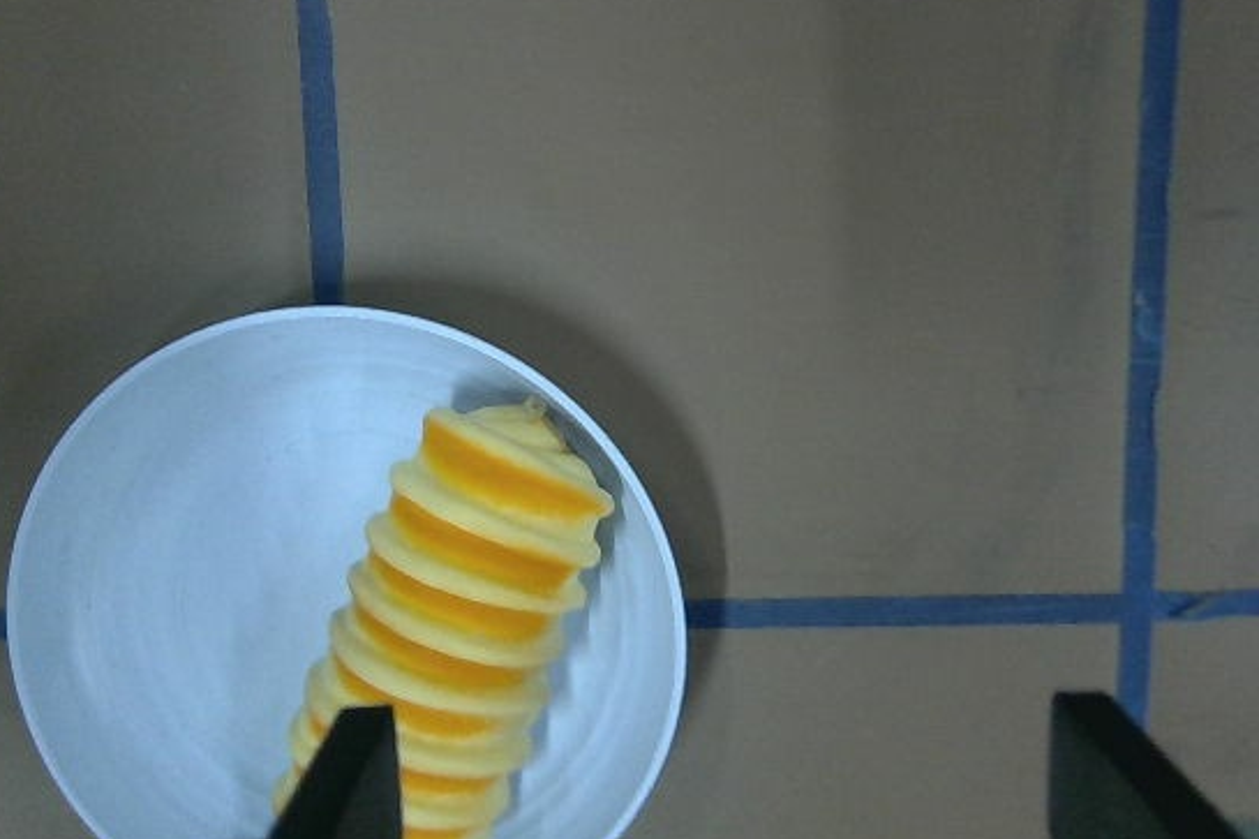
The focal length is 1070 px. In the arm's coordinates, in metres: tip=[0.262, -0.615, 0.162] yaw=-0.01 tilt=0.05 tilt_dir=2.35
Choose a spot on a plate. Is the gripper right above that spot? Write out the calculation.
Plate: pixel (199, 509)
Where the gripper would land: (698, 479)
Error right in the image: about -0.154 m
Error up in the image: about -0.006 m
Image right, in the arm's axes = (cos(yaw), sin(yaw)) = (cos(-0.01), sin(-0.01)) = (1.000, -0.010)
Image up, in the arm's axes = (-sin(yaw), cos(yaw)) = (0.010, 1.000)
Move = error right * image right + error up * image up = -0.154 * (1.000, -0.010) + (-0.006) * (0.010, 1.000) = (-0.154, -0.004) m
Target = tip + move = (0.262, -0.615) + (-0.154, -0.004) = (0.108, -0.619) m
Distance to move = sqrt((-0.154)^2 + (-0.004)^2) = 0.154 m
Lined up (within 0.02 m)? 0.154 >= 0.02, so no
